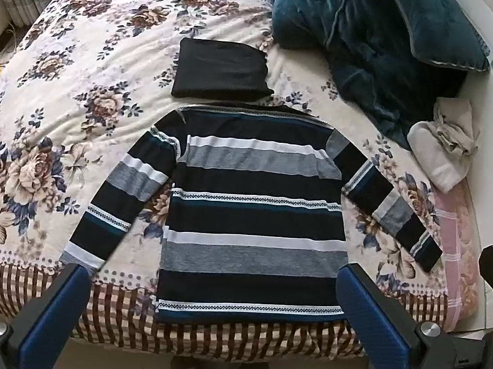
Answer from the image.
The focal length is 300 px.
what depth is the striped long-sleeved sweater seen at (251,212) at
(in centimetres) Roughly 73.1 cm
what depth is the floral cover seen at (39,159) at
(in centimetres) Roughly 79.0 cm
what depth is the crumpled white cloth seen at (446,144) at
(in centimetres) Roughly 79.0 cm
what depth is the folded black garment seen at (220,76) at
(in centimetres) Roughly 91.9 cm
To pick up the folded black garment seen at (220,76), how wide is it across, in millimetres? Roughly 299 mm
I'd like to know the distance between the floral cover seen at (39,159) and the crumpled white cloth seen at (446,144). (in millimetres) Roughly 1321 mm
